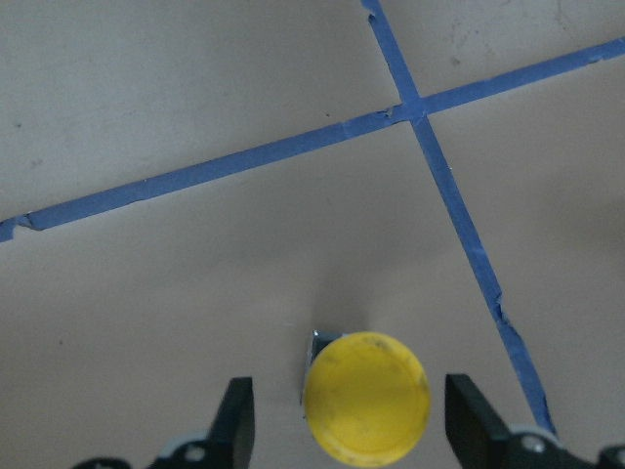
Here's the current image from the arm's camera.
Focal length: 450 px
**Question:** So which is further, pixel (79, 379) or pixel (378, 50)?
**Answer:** pixel (378, 50)

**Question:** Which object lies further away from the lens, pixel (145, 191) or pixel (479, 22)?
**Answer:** pixel (479, 22)

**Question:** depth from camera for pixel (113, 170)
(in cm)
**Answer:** approximately 21.7 cm

